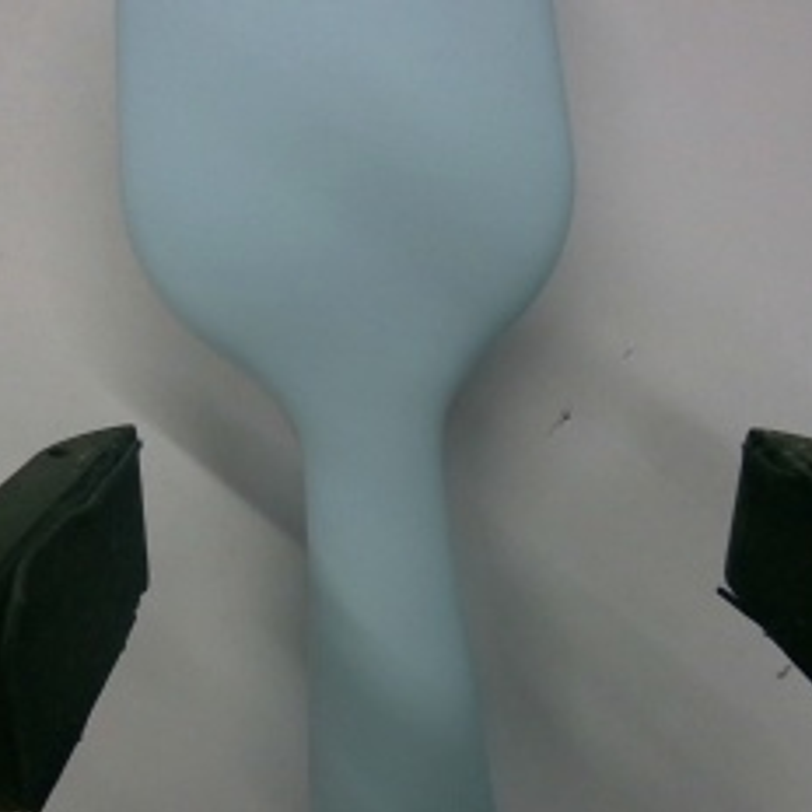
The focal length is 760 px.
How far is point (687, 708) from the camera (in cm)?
12.7
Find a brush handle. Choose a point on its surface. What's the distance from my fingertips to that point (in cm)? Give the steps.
Where the fingertips would meet: pixel (429, 463), depth ≈ 11.2 cm
Brush handle: pixel (400, 768), depth ≈ 10.0 cm
Ahead = object depth − fingertip depth = 10.0 − 11.2 = -1.2 cm
Right of the fingertips ≈ -0.5 cm
Down from the fingertips ≈ 4.0 cm
Distance = √(ahead² + right² + down²) = √((-1.2)² + (-0.5)² + 4.0²) = 4.2 cm
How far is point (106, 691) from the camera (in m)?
0.129
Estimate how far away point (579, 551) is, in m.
0.134
